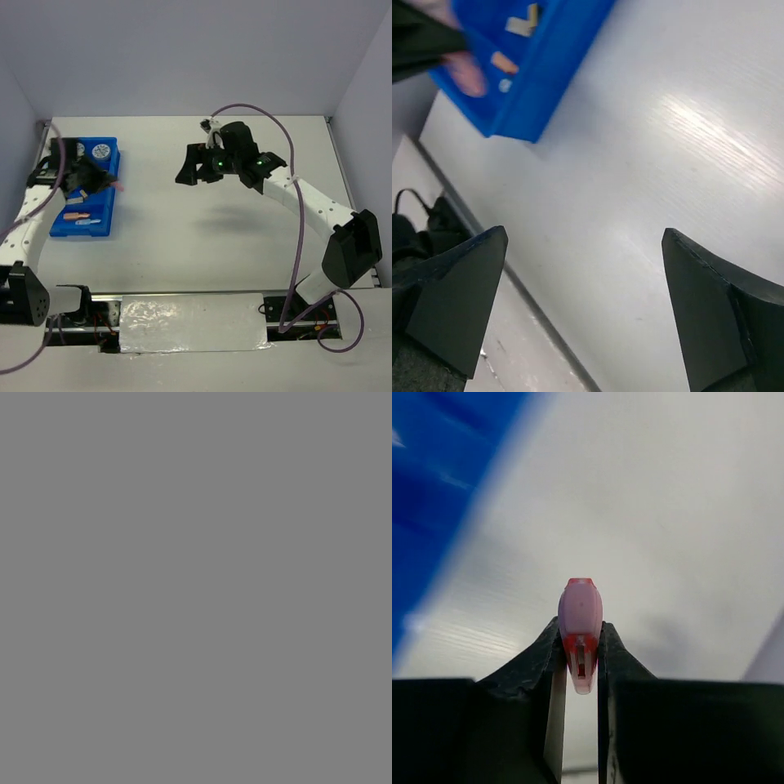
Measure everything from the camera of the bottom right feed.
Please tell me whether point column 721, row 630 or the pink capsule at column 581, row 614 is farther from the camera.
Point column 721, row 630
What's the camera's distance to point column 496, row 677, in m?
0.082 m
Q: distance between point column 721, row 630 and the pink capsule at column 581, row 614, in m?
0.572 m
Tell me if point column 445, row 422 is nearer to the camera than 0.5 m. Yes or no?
Yes
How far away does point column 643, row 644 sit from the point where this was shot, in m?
0.476 m
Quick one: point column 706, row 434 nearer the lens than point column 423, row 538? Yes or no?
No
